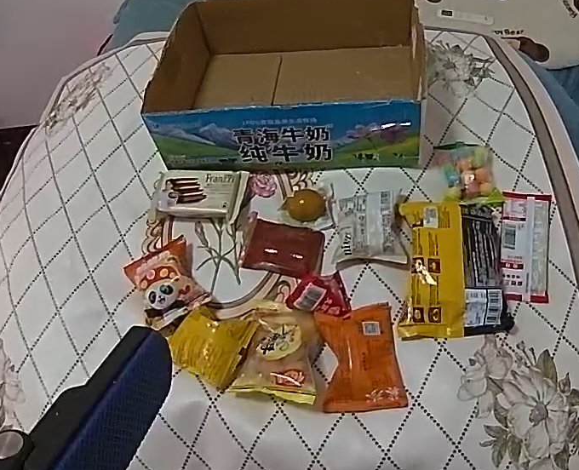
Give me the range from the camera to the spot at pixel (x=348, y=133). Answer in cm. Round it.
58 centimeters.
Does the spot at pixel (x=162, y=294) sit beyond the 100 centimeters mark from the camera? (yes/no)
No.
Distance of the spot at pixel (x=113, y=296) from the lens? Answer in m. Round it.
0.59 meters.
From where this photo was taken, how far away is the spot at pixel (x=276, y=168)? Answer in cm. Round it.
65 centimeters.
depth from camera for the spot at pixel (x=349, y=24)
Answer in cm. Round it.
72 centimeters.
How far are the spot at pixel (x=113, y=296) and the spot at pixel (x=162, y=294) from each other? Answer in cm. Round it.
7 centimeters.
